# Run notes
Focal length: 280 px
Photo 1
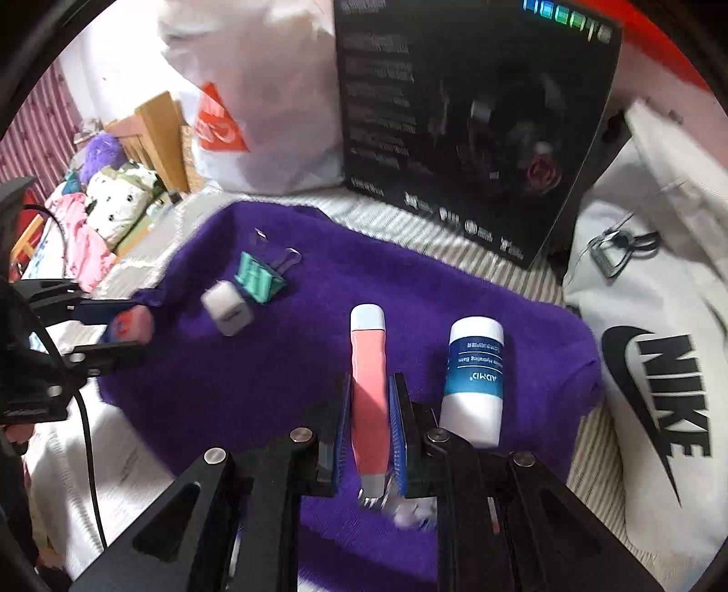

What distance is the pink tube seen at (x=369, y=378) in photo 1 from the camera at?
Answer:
12 cm
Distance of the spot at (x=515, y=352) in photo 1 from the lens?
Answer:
18 cm
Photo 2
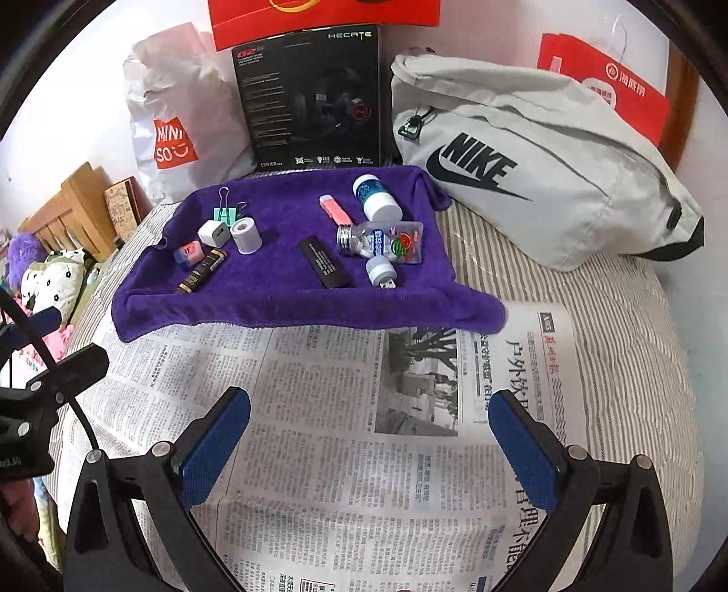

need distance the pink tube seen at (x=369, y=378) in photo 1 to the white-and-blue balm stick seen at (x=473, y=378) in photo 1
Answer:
6 cm
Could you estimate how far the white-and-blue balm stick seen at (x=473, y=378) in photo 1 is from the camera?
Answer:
14 cm
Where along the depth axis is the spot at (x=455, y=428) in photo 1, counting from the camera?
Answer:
13 cm
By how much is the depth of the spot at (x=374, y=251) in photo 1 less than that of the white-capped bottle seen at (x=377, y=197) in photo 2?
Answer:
8 cm
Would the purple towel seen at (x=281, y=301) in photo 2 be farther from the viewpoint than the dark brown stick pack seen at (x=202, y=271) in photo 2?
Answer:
no
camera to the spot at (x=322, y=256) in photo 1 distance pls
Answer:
22 cm
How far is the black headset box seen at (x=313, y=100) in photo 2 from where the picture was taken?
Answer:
30 cm
